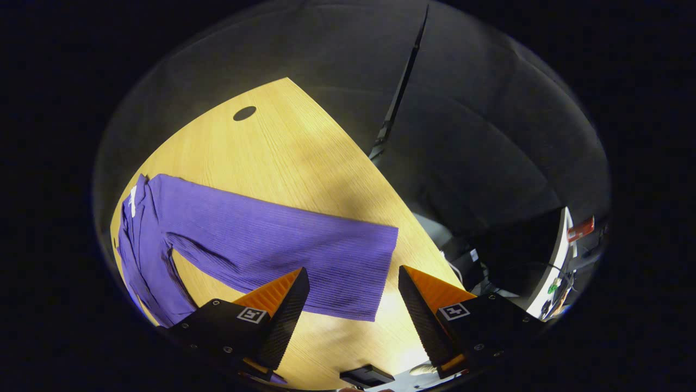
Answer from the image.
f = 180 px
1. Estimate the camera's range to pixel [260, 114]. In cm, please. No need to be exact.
26 cm.
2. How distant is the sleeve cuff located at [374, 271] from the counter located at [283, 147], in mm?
219 mm.
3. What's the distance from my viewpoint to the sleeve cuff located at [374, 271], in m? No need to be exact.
0.17 m.
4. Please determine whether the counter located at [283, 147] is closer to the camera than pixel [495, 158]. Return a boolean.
True
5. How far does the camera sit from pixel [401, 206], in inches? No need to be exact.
8 in.
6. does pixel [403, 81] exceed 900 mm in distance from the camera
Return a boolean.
False
